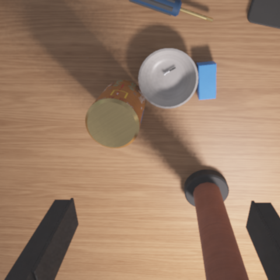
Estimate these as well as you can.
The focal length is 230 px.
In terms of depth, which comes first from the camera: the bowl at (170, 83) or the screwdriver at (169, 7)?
The screwdriver
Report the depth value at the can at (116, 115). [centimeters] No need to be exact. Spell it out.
Thirty-one centimetres
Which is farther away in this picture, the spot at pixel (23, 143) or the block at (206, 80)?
The spot at pixel (23, 143)
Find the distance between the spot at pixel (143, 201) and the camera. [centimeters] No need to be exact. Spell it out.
Fifty-one centimetres
